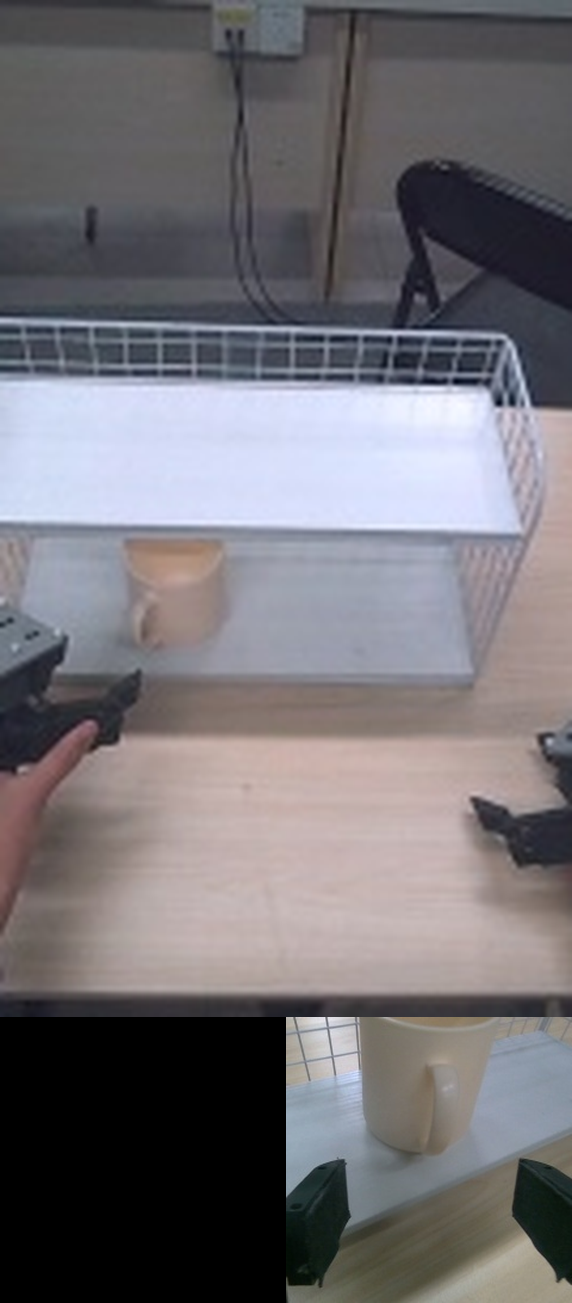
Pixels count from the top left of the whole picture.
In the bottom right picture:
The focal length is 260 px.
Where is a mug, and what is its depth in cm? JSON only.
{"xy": [421, 1083], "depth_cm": 14.1}
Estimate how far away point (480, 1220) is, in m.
0.178
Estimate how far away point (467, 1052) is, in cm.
13.4
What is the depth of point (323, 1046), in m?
0.308
